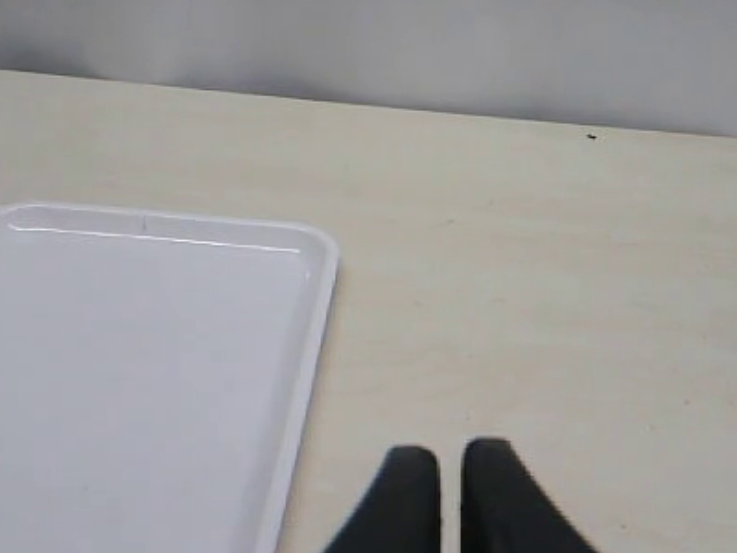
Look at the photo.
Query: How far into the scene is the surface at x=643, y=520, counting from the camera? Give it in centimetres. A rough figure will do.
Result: 37 centimetres or so.
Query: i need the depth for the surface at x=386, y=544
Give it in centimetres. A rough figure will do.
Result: Depth: 9 centimetres.
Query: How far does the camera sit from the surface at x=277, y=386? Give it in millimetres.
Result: I'd estimate 430 millimetres.
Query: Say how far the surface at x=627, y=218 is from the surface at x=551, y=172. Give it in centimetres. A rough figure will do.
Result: Roughly 7 centimetres in a straight line.
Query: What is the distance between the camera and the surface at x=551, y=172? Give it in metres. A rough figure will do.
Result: That's 0.63 metres.
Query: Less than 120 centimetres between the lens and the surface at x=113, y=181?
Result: Yes
